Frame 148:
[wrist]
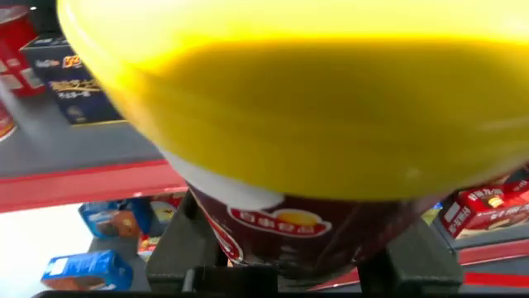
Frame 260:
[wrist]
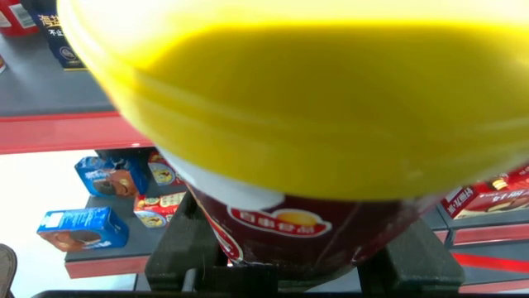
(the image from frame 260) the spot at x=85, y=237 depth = 530 mm
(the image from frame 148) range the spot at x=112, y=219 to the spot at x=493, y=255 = 907 mm
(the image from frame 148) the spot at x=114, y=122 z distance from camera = 346 mm
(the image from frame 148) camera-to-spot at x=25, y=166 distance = 300 mm
